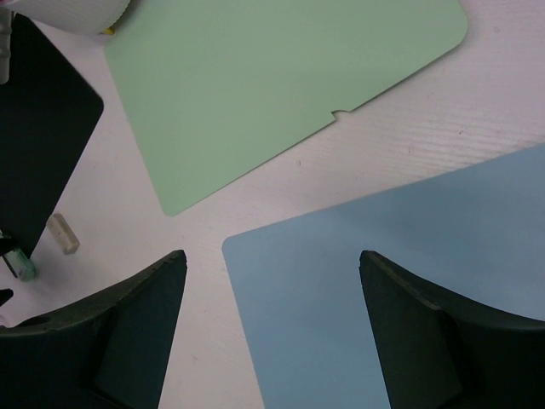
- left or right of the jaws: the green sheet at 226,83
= left
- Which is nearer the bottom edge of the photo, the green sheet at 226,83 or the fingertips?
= the fingertips
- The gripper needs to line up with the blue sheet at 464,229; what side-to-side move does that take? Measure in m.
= right 0.133
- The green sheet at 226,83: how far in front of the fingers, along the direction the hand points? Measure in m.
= 0.210
